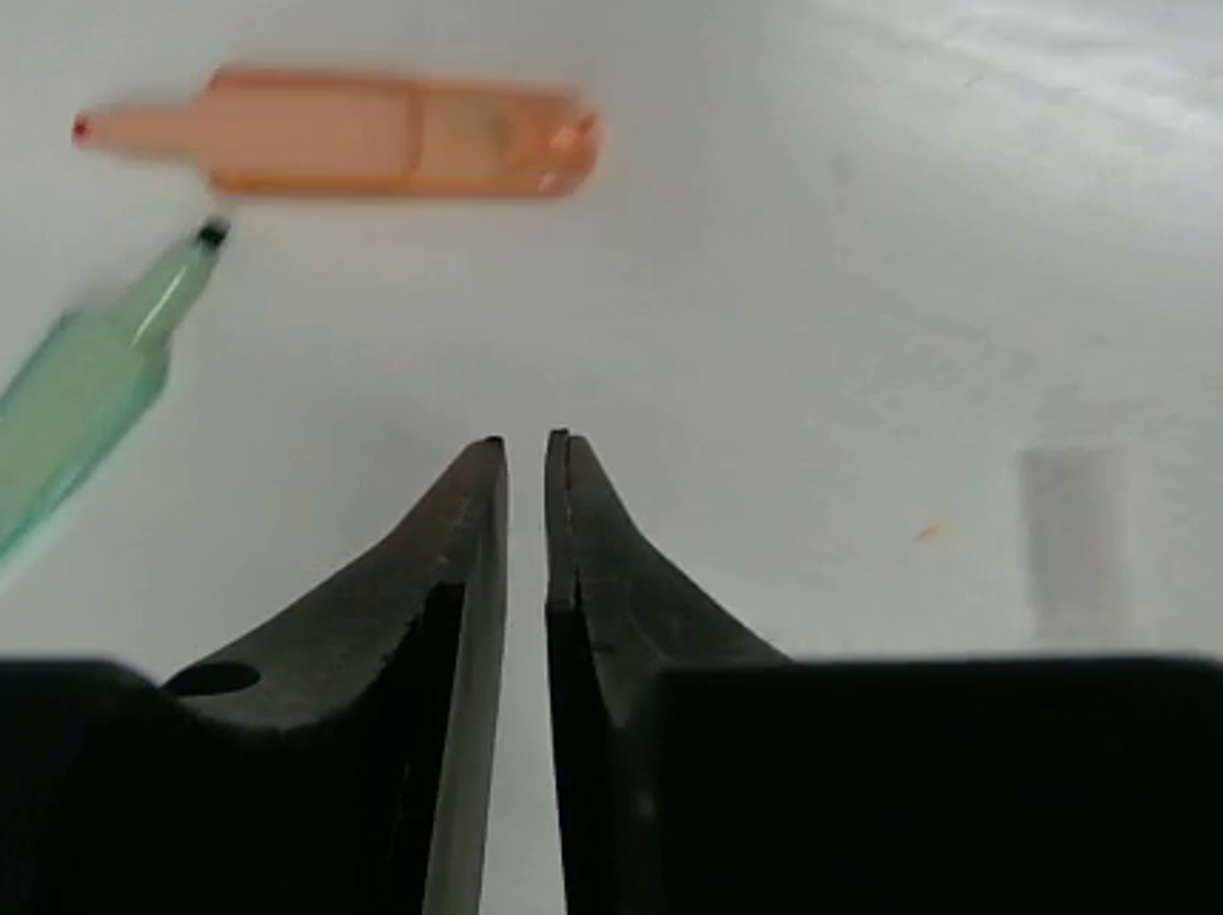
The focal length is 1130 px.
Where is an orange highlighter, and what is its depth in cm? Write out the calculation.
Location: (272, 129)
Endpoints: (75, 123), (596, 143)
Size in pixels = sqrt((596 - 75)**2 + (143 - 123)**2) = 521 px
True size ~ 11.6 cm
Distance from the camera = focal length * true size / size in pixels = 1130 * 11.6 / 521 = 25.2 cm
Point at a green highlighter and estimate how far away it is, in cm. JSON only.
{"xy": [95, 371], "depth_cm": 25.2}
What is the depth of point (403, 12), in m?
0.241
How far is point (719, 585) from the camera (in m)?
0.239
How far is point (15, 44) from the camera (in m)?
0.256
